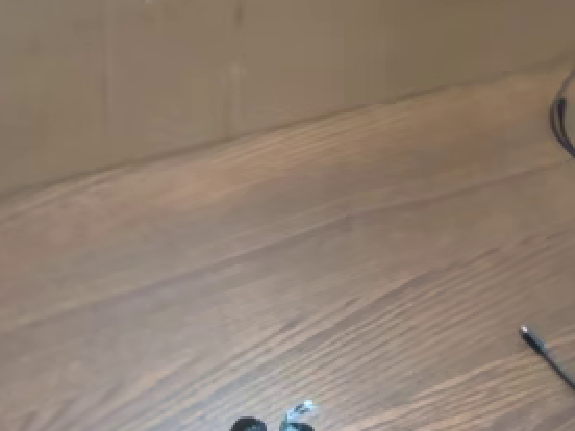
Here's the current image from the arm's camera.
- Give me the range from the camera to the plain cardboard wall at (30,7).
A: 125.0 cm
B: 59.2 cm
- B
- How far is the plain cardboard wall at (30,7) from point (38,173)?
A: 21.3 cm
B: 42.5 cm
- A
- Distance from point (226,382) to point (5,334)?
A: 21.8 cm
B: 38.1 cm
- A
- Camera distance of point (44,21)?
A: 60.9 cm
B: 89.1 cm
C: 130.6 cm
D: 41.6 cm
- A
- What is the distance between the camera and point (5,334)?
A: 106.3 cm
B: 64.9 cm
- B
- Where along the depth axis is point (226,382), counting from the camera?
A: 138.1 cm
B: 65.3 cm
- B
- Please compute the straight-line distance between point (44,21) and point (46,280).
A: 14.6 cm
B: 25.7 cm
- B
